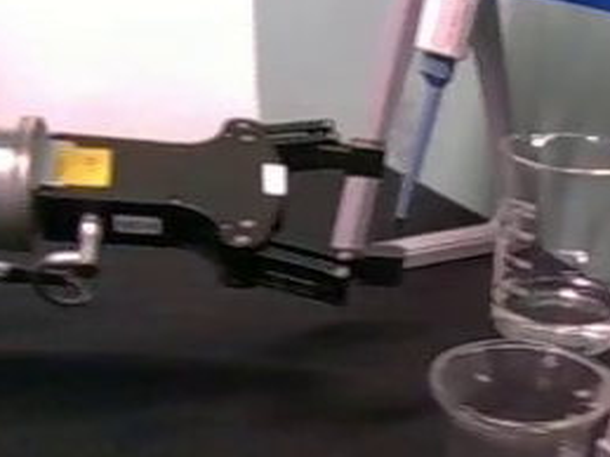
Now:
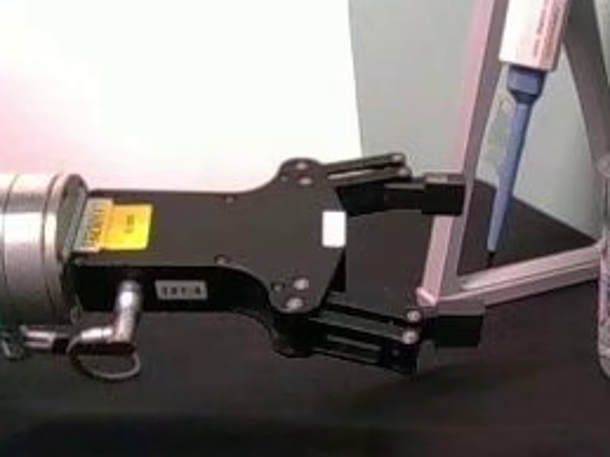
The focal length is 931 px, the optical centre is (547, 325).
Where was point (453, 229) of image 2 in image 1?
[369, 193]
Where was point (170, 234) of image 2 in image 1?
[128, 175]
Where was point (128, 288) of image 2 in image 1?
[90, 219]
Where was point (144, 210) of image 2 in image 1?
[105, 154]
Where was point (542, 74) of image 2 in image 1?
[453, 61]
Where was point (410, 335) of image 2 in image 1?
[342, 271]
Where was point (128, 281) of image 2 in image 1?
[90, 213]
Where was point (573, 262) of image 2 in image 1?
[470, 237]
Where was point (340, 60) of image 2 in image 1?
[241, 40]
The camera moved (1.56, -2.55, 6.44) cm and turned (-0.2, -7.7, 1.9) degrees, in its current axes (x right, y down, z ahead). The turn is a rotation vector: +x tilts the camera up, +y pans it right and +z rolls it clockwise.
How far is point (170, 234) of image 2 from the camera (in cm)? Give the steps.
Match in image 1: (128, 175)
Lens distortion: small
Without the rotation = (128, 175) rotated by (0.2, 7.7, -1.9) degrees = (266, 190)
Disparity in x = 266 - 170 = 96 px
Pixels from centre = 266 - 547 = -281 px
Depth = (focal length × move right - pixels from centre × move ahead) / disparity = (931 × 1.56 - (-281) × 6.44) / 96 = (1452.36 - (-1809.64)) / 96 = 3262 / 96 = 34.0 cm
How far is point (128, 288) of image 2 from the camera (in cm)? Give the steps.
Match in image 1: (90, 219)
Lens distortion: small
Without the rotation = (90, 219) rotated by (0.2, 7.7, -1.9) degrees = (233, 234)
Disparity in x = 233 - 128 = 105 px
Pixels from centre = 233 - 547 = -314 px
Depth = (focal length × move right - pixels from centre × move ahead) / disparity = (931 × 1.56 - (-314) × 6.44) / 105 = (1452.36 - (-2022.16)) / 105 = 3474.52 / 105 = 33.1 cm
